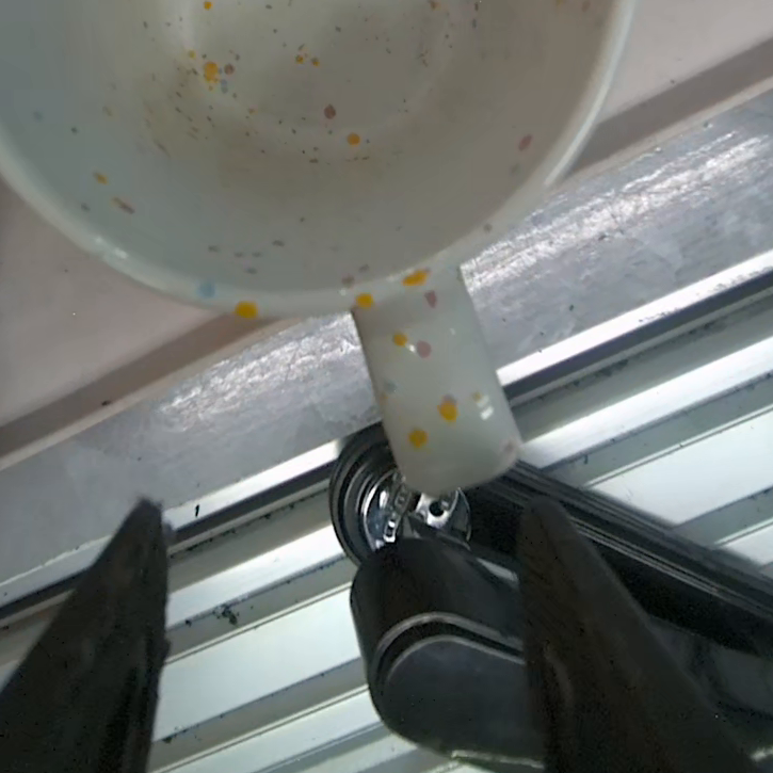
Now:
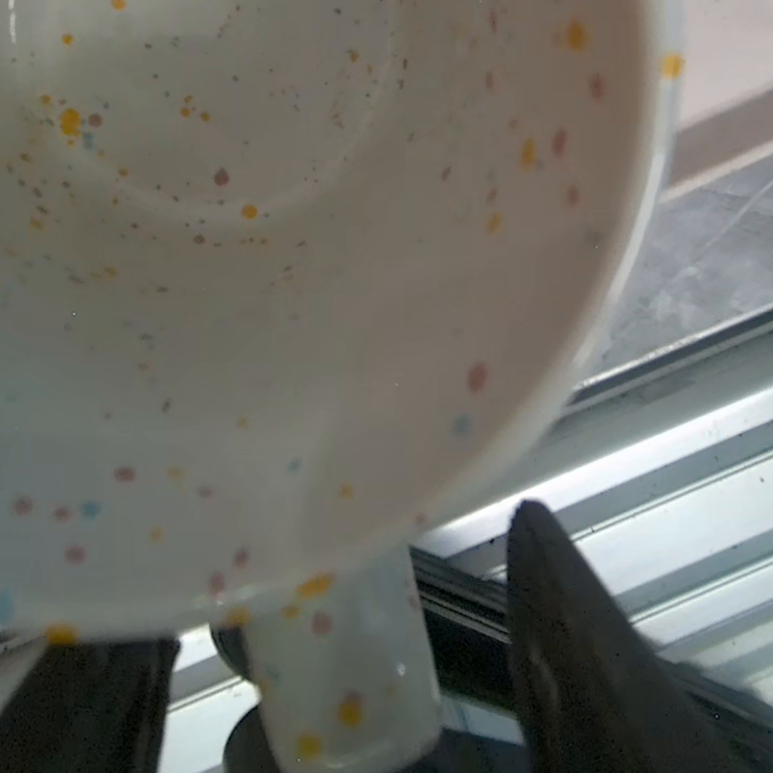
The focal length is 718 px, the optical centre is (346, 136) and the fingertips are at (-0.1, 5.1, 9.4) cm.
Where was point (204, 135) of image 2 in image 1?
[314, 77]
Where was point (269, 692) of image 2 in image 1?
[386, 399]
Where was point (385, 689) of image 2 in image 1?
[471, 395]
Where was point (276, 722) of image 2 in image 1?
[393, 422]
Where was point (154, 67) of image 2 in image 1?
[273, 24]
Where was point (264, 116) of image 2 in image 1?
[363, 59]
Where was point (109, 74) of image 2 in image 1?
[239, 31]
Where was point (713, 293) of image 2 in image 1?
out of view
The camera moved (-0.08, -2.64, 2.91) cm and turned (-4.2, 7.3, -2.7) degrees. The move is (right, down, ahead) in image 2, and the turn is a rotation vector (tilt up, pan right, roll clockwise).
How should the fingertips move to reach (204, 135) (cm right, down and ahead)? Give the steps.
In image 1: (314, 77)
Lens distortion: small
Without the rotation = (314, 77) rotated by (4.2, -7.3, 2.7) degrees = (225, 19)
Shift in y = 19 − 135 = -116 px
Pixels from centre = 19 − 136 = -117 px
Depth = (focal length × move down − pixels from centre × move ahead) ÷ shift = (718 × (-2.64) − (-117) × 2.91) ÷ (-116) = (-1895.52 − (-340.47)) ÷ (-116) = -1555.05 ÷ (-116) = 13.4 cm
Right of the camera = (x − centre x) × depth ÷ focal length = (204 − 346) × 13.4 ÷ 718 = -2.7 cm
Down from the camera = (y − centre y) × depth ÷ focal length = (135 − 136) × 13.4 ÷ 718 = 0.0 cm
Offset = (right, down, depth) − fingertips = (-2.7, 0.0, 13.4) − (-0.1, 5.1, 9.4) = (-2.6, -5.1, 4.0) cm
Between the fingers? no
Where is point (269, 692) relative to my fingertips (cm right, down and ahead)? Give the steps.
In image 1: (386, 399)
Lens distortion: small
Without the rotation = (386, 399) rotated by (4.2, -7.3, 2.7) degrees = (284, 341)
Shift in y = 341 − 692 = -351 px
Pixels from centre = 341 − 136 = 205 px
Depth = (focal length × move down − pixels from centre × move ahead) ÷ shift = (718 × (-2.64) − 205 × 2.91) ÷ (-351) = (-1895.52 − 596.55) ÷ (-351) = -2492.07 ÷ (-351) = 7.1 cm
Right of the camera ≈ -0.8 cm
Down from the camera ≈ 5.2 cm
Offset = (right, down, depth) − fingertips = (-0.8, 5.2, 7.1) − (-0.1, 5.1, 9.4) = (-0.7, 0.1, -2.3) cm
Between the fingers? yes
